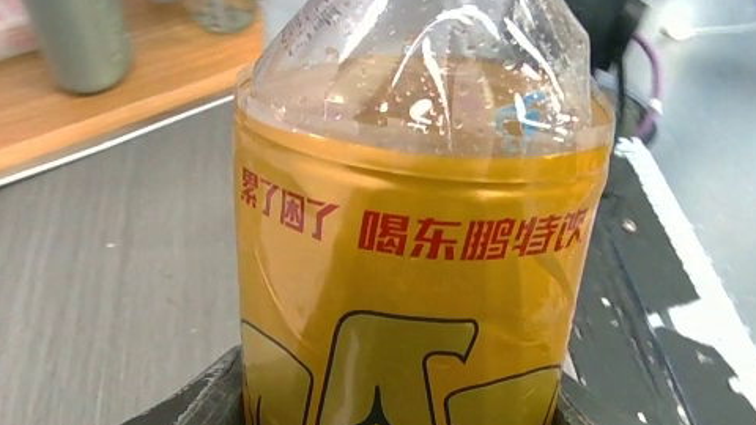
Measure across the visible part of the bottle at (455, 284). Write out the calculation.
Real size ≈ 5.2 cm
Edges: (240, 284), (578, 284)
Apparent size = 578 - 240 = 338 px
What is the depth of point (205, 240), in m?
0.418
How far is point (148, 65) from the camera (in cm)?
50.4
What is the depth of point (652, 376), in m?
0.387
